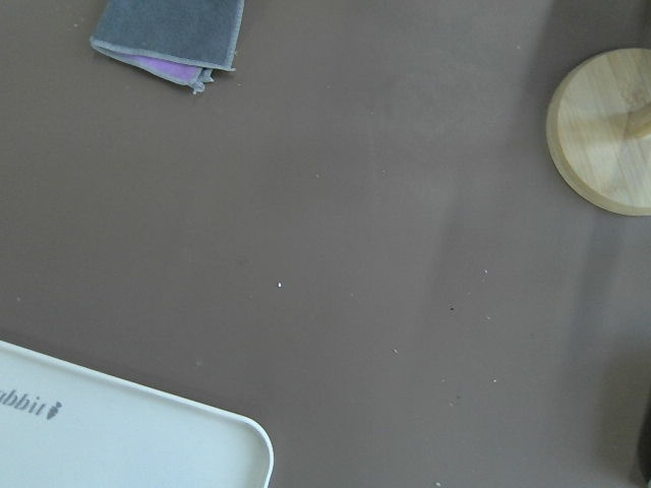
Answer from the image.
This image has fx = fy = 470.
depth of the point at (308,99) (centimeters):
43
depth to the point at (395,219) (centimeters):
41
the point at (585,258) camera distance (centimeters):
40
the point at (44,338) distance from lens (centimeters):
41
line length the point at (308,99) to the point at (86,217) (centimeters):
23
